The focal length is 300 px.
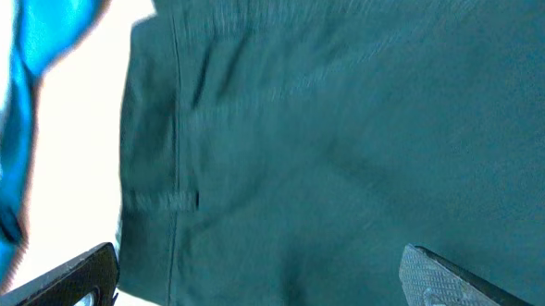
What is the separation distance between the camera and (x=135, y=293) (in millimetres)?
254

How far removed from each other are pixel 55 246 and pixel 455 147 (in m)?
0.357

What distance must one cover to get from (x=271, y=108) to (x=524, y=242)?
0.525 ft

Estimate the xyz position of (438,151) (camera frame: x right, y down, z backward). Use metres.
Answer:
(0.094, -0.001, -0.171)

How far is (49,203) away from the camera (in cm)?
29.7

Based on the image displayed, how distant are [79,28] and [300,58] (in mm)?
215

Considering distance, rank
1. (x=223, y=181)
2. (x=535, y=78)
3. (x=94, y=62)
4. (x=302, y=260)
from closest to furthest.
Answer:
(x=535, y=78)
(x=302, y=260)
(x=223, y=181)
(x=94, y=62)

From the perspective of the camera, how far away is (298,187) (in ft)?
0.660

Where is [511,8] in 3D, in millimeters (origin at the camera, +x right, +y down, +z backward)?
(125, -76, -158)

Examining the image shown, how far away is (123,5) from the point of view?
0.852ft

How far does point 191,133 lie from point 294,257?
11.9 cm

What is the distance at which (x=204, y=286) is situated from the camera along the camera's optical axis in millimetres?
229

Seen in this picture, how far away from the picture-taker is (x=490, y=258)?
0.163m

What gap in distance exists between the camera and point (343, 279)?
191 mm

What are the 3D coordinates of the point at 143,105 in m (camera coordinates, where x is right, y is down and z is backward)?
(-0.109, -0.040, -0.250)

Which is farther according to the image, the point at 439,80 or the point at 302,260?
the point at 302,260

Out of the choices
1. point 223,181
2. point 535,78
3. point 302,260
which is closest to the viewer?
point 535,78

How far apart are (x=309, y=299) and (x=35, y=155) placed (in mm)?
307

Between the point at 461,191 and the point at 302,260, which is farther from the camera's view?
the point at 302,260

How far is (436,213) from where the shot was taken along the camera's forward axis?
17.2cm

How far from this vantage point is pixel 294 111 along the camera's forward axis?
0.202 metres

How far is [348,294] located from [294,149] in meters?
0.098

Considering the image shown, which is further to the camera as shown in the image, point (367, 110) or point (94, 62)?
point (94, 62)
